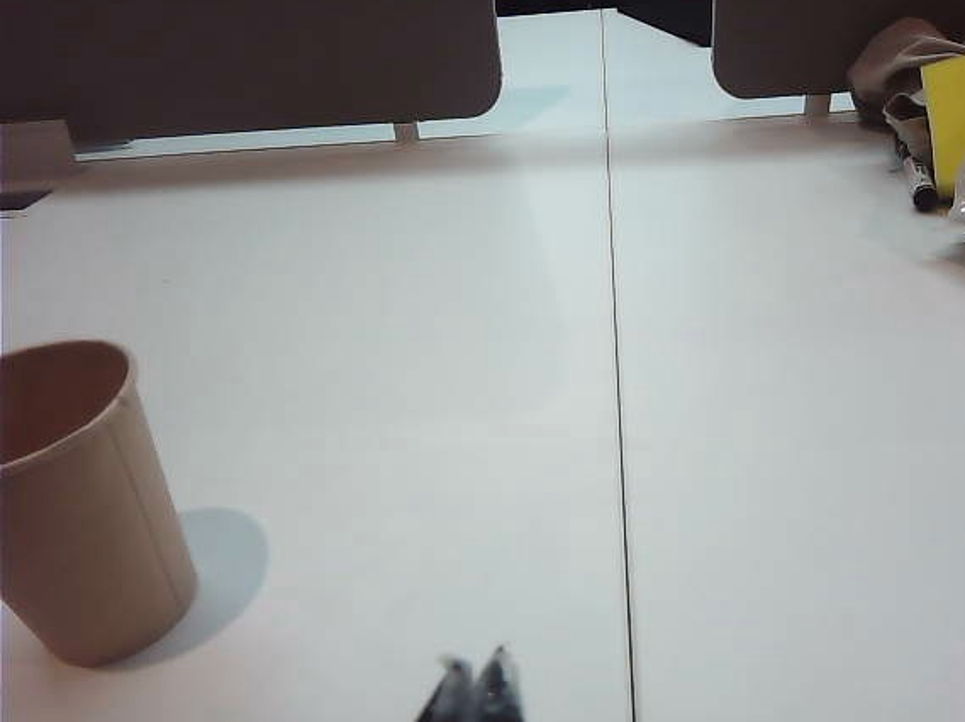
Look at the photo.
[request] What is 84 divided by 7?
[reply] 12
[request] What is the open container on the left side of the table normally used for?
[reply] It is normally used for holding drinks or food.
[request] Sideways adjustment for the brown cup at [83, 502]? [mm] Leave out the unit. Use signs: + is right.
[reply] -134
[request] Project the fingertip-to-brown cup at [83, 502] vector onto the approach axis: how long is it? [mm] Leave out the unit.
[reply] 112
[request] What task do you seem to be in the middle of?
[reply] Possibly reaching over a table to pick something up
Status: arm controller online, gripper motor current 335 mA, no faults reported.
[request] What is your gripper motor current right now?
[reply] My gripper motor current is 335 mA.
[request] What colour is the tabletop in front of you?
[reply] White
